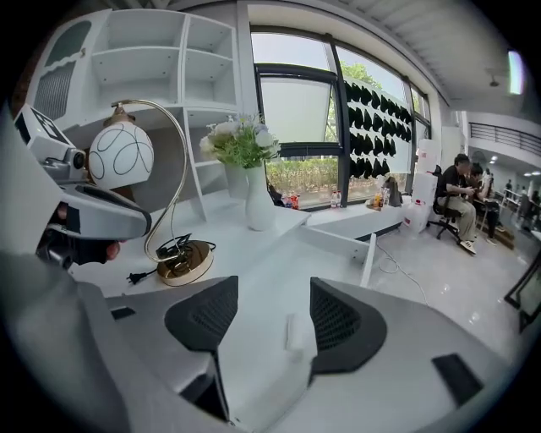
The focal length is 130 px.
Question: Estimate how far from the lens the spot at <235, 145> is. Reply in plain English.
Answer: Depth: 0.287 m.

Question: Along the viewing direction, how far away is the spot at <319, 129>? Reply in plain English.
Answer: The spot at <319, 129> sits about 1.228 m away.

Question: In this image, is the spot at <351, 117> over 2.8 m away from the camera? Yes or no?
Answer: No

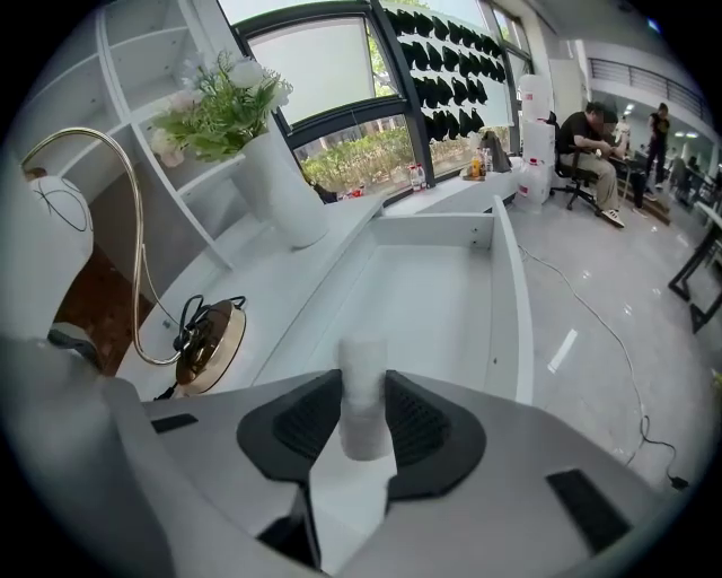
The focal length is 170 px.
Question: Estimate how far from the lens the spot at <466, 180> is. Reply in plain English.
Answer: Depth: 1.187 m.

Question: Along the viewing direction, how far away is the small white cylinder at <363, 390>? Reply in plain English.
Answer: The small white cylinder at <363, 390> sits about 0.107 m away.

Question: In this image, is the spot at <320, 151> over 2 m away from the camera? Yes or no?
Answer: No

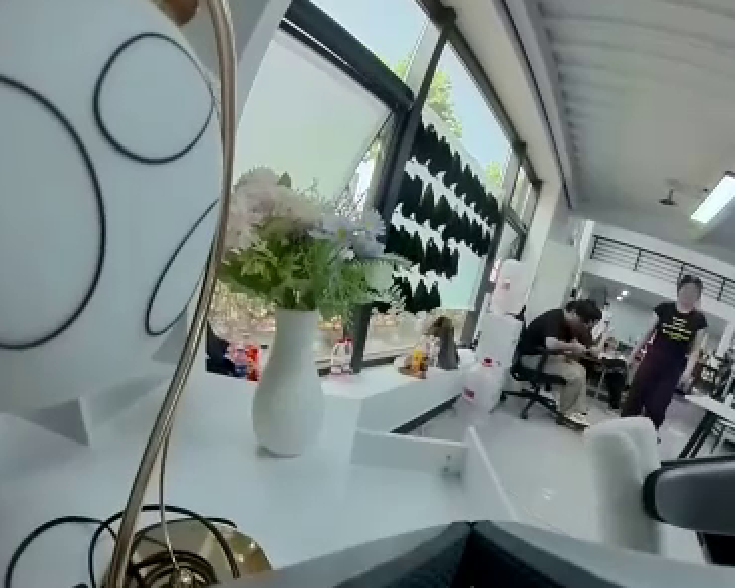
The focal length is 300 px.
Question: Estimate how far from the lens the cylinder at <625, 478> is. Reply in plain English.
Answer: Depth: 0.077 m.

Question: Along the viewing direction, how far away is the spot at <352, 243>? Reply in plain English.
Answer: The spot at <352, 243> sits about 0.334 m away.

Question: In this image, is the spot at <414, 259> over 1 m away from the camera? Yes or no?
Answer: Yes

